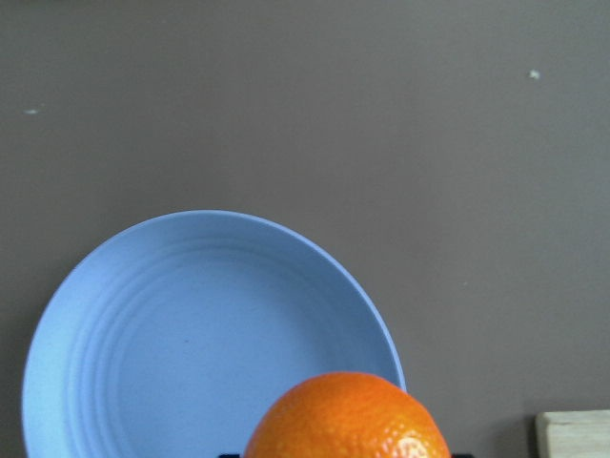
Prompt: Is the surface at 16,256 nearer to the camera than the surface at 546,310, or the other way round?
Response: The surface at 546,310.

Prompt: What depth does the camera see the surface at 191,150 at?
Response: Approximately 29.6 cm.

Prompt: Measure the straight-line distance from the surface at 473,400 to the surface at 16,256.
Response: Approximately 31.5 cm.

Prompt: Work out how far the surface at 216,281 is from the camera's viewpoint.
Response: Approximately 28.1 cm.

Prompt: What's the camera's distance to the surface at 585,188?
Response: Approximately 26.3 cm.

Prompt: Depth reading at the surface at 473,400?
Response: Approximately 26.3 cm.

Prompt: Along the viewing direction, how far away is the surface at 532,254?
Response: Approximately 26.5 cm.

